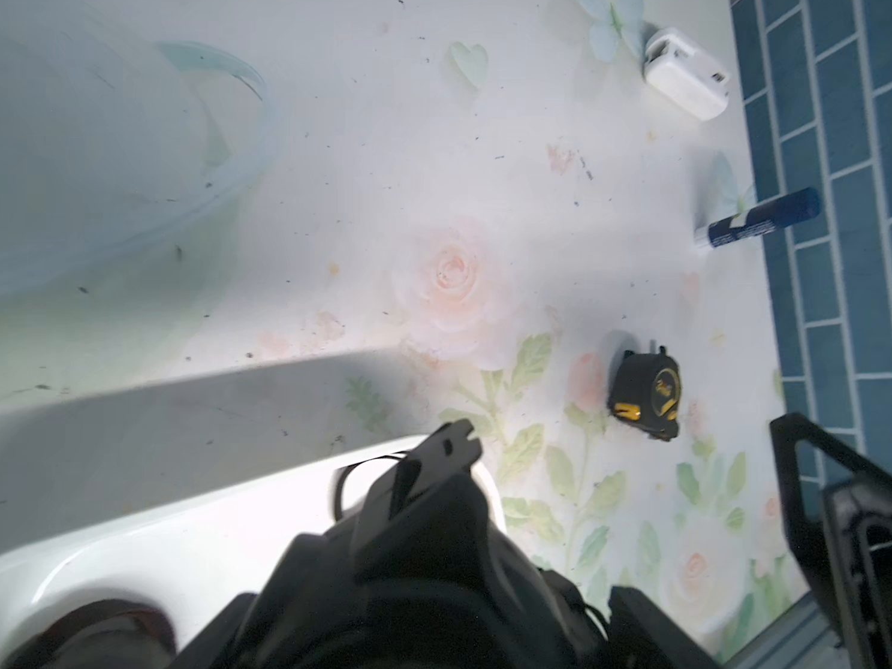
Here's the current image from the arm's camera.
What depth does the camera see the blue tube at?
34.7cm
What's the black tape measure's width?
5.7cm
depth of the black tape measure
32.4cm
